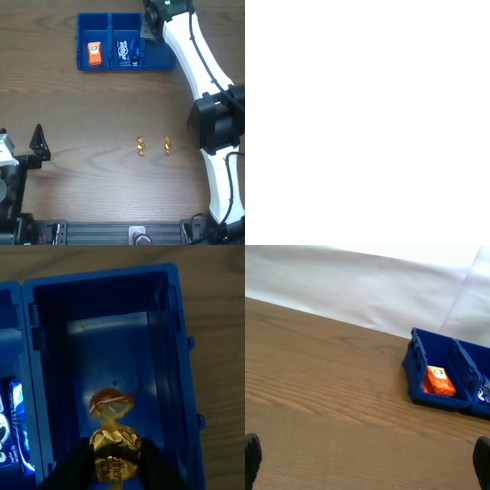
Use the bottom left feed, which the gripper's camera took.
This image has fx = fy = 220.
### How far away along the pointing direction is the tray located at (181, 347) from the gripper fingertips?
About 5.8cm

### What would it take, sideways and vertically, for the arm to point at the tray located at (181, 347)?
Right by 3.8cm, up by 2.0cm

